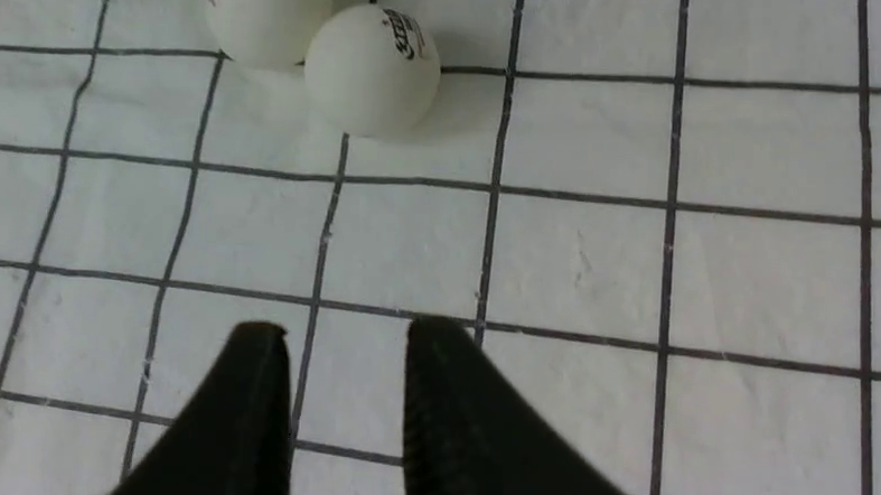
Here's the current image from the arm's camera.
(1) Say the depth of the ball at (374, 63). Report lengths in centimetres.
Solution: 26.8 centimetres.
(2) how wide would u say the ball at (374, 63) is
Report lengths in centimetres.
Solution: 3.7 centimetres.
